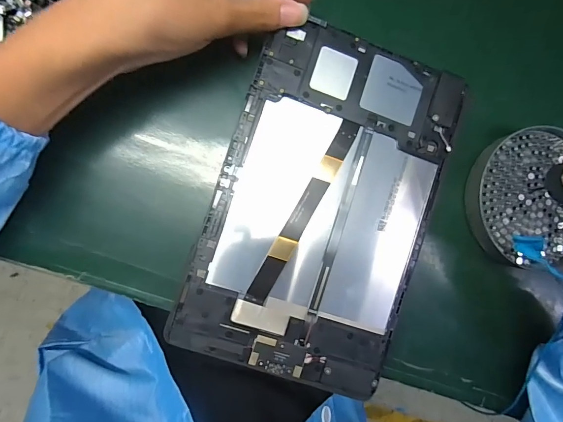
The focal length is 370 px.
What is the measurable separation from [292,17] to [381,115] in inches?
3.48

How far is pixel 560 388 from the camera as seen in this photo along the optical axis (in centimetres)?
24.0

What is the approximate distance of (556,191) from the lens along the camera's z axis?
0.720ft

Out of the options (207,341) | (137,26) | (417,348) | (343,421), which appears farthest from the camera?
(343,421)

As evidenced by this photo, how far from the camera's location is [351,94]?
25.9 cm

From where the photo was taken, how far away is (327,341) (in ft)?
0.816

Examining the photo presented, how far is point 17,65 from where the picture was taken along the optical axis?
19.1cm

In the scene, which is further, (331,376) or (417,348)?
(417,348)

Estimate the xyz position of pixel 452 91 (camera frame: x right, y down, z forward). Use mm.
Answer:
(125, -88, 264)

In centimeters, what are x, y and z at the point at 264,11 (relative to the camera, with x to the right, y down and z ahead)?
(-1.0, -12.6, 23.8)

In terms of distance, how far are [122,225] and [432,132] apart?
23.7 cm

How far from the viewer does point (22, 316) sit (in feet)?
3.133

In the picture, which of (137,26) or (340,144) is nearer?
(137,26)

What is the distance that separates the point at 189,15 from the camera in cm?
20.9

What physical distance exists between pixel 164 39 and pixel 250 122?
6.9cm

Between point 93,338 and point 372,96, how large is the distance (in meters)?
0.389

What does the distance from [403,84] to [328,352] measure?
0.650 ft

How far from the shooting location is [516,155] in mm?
285

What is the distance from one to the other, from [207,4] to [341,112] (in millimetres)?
105

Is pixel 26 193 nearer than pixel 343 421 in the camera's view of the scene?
Yes

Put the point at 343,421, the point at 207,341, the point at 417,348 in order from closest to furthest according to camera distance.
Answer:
the point at 207,341 < the point at 417,348 < the point at 343,421

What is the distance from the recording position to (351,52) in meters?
0.260

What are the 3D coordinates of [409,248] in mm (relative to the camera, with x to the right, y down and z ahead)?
(92, 27, 256)
